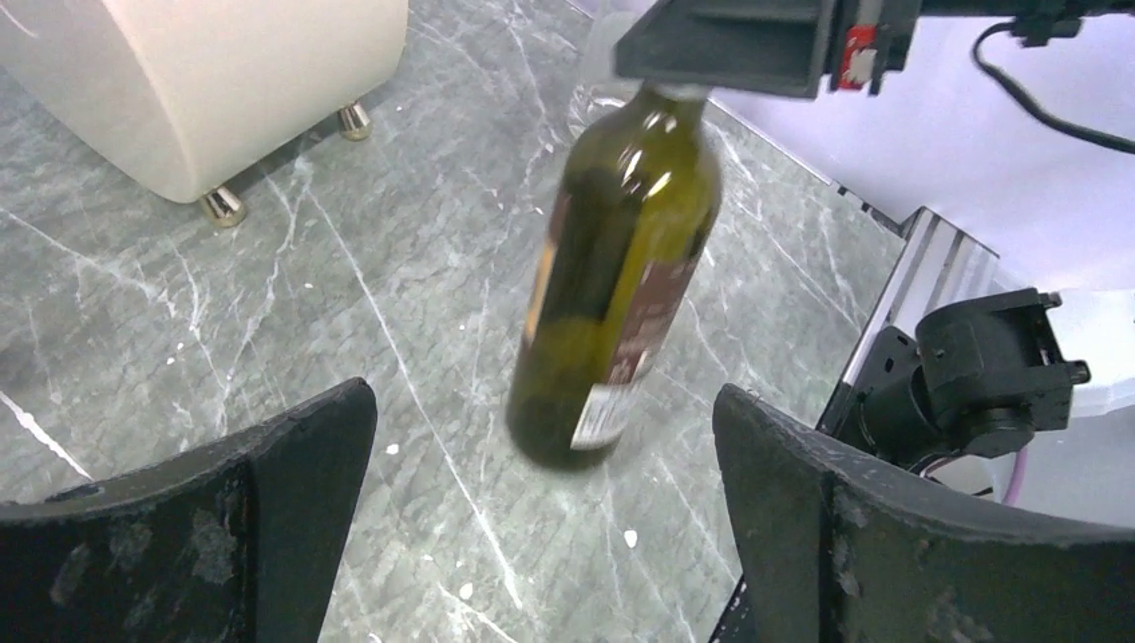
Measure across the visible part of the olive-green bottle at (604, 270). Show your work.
True size ≈ 6.9 cm
Endpoints: (542, 253), (681, 293)
Size in the image = √((681 - 542)² + (293 - 253)²) = 145 px
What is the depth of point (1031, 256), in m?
0.58
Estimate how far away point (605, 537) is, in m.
0.36
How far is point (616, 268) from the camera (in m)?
0.26
